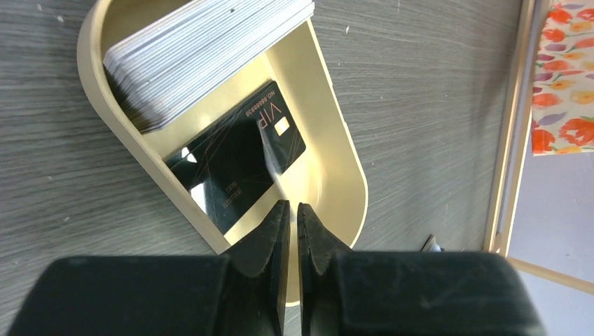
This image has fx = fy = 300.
Question: For the next grasp on the black VIP card, shift left or shift right?
Answer: left

Question: How far is it, along the gripper's heading, from the fingertips to the black VIP card, in inches?
Answer: 1.1 inches

